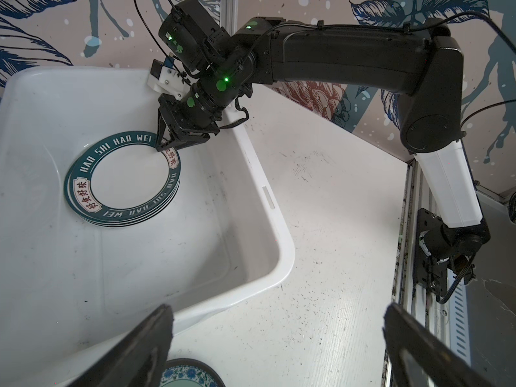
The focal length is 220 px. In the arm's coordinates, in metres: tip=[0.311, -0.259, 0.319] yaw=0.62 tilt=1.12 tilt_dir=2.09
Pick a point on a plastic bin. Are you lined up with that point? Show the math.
Plastic bin: at (271, 207)
Going straight down, the gripper lands at: (236, 349)
Offset right in the picture ≈ 0.024 m
Offset up in the picture ≈ 0.146 m
Picture right, in the arm's axes = (cos(yaw), sin(yaw)) = (cos(0.62), sin(0.62)) = (0.814, 0.581)
Picture up, in the arm's axes = (-sin(yaw), cos(yaw)) = (-0.581, 0.814)
Move = offset right * picture right + offset up * picture up = 0.024 * (0.814, 0.581) + 0.146 * (-0.581, 0.814) = (-0.065, 0.133) m
Target = tip + move = (0.311, -0.259) + (-0.065, 0.133) = (0.246, -0.126) m
Length of the move = sqrt((-0.065)^2 + 0.133^2) = 0.148 m
Lined up (within 0.02 m)? 0.148 >= 0.02, so no
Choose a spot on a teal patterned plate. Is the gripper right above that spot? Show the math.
Teal patterned plate: at (187, 373)
Going straight down, the gripper lands at: (236, 349)
Offset right in the picture ≈ -0.065 m
Offset up in the picture ≈ -0.025 m
Picture right, in the arm's axes = (cos(yaw), sin(yaw)) = (cos(0.62), sin(0.62)) = (0.814, 0.581)
Picture up, in the arm's axes = (-sin(yaw), cos(yaw)) = (-0.581, 0.814)
Move = offset right * picture right + offset up * picture up = -0.065 * (0.814, 0.581) + (-0.025) * (-0.581, 0.814) = (-0.038, -0.058) m
Target = tip + move = (0.311, -0.259) + (-0.038, -0.058) = (0.273, -0.317) m
Length of the move = sqrt((-0.038)^2 + (-0.058)^2) = 0.069 m
Lined up (within 0.02 m)? 0.069 >= 0.02, so no
